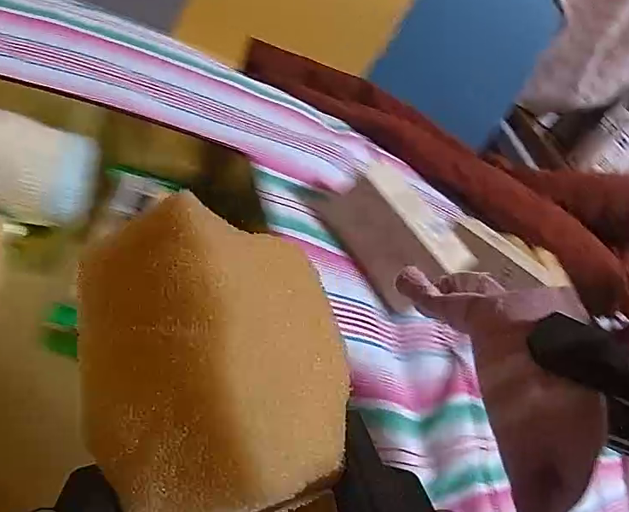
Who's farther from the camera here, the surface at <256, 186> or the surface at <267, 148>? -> The surface at <267, 148> is more distant.
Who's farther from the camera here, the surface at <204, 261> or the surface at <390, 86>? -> The surface at <390, 86> is more distant.
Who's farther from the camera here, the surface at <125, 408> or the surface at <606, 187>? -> The surface at <606, 187> is more distant.
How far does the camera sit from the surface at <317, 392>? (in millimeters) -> Close to 104 mm.
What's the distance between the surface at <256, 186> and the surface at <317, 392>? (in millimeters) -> approx 184 mm
